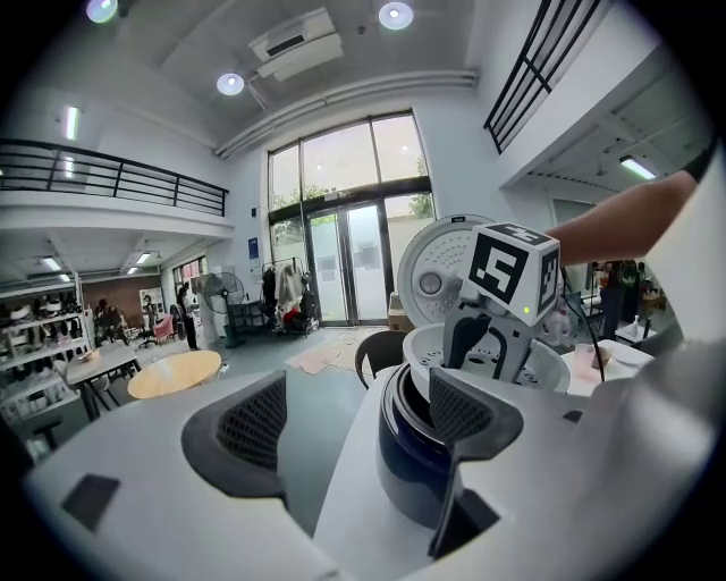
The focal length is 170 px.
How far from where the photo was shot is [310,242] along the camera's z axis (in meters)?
6.07

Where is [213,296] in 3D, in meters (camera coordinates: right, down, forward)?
(-6.570, 0.293, 6.209)

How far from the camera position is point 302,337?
5.52 meters

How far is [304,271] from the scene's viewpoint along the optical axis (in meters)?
6.17

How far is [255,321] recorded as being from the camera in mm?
6500

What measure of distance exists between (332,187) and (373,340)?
19.404 ft

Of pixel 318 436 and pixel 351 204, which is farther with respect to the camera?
pixel 351 204

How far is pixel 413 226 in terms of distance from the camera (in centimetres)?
516.5

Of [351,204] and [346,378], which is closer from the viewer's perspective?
[346,378]

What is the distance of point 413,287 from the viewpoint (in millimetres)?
544

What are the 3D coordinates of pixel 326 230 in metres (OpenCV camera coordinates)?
(-1.334, -2.098, 5.880)

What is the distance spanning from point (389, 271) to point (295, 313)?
339.7 centimetres

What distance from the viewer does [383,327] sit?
5.47 m

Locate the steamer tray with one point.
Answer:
(427, 354)

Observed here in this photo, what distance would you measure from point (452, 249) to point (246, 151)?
10.31m

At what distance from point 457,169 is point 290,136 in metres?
6.73

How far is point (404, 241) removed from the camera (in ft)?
17.31
